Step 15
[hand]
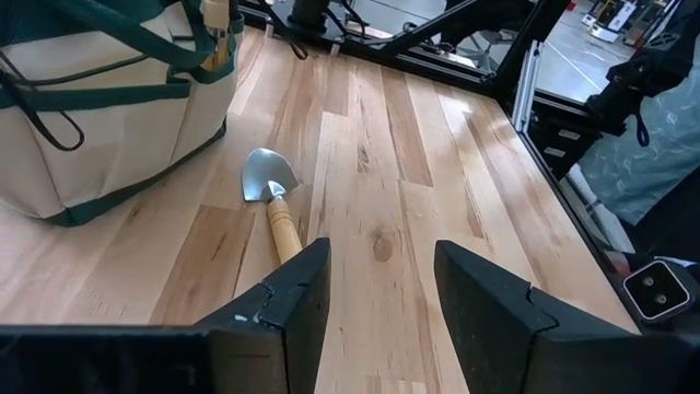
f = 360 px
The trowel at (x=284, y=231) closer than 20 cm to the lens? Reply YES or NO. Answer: NO
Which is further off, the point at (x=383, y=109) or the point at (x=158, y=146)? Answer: From the camera's viewpoint, the farther of the point at (x=383, y=109) and the point at (x=158, y=146) is the point at (x=383, y=109).
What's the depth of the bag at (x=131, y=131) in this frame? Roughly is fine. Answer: The distance from the camera to the bag at (x=131, y=131) comes out to 21 cm.
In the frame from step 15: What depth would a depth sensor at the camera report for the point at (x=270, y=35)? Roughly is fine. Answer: The estimated depth of the point at (x=270, y=35) from the camera is 56 cm.
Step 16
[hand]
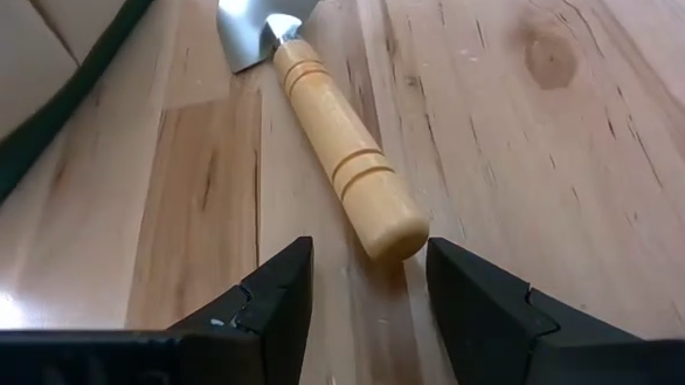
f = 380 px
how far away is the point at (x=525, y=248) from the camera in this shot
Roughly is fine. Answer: Looking through the camera, the point at (x=525, y=248) is about 11 cm away.
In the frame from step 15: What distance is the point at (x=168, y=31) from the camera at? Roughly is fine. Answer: Along the camera's viewing axis, the point at (x=168, y=31) is 21 cm out.
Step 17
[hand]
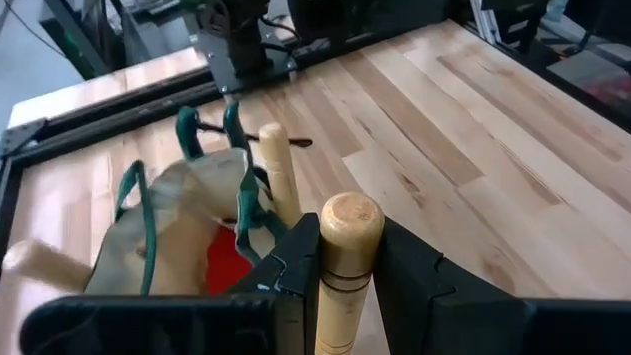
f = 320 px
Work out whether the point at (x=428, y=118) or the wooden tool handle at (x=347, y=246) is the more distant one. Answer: Between the point at (x=428, y=118) and the wooden tool handle at (x=347, y=246), the greater distance from the camera belongs to the point at (x=428, y=118).
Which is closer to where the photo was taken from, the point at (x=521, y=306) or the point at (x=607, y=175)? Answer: Checking the point at (x=521, y=306) against the point at (x=607, y=175), the one with less depth is the point at (x=521, y=306).
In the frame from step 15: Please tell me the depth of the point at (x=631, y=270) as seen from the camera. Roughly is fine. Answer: Judging by eye, the point at (x=631, y=270) is 35 cm from the camera.
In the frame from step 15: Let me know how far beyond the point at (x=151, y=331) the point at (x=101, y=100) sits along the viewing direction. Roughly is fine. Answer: The front-to-back separation from the point at (x=151, y=331) back to the point at (x=101, y=100) is 15 cm.
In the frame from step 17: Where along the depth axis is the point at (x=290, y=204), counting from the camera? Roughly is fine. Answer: From where the picture was taken, the point at (x=290, y=204) is about 22 cm away.
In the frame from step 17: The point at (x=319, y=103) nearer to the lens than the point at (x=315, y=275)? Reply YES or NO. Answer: NO
